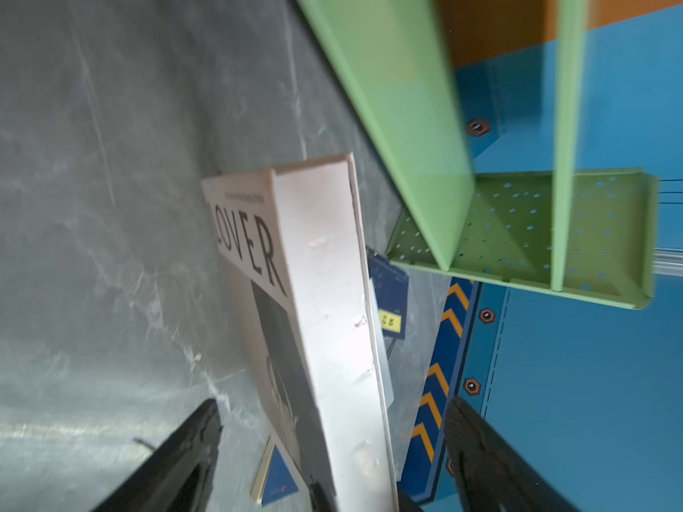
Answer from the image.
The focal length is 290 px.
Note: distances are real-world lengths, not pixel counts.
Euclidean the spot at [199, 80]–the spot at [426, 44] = 25.4 cm
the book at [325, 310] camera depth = 13.9 cm
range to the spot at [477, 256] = 48.3 cm
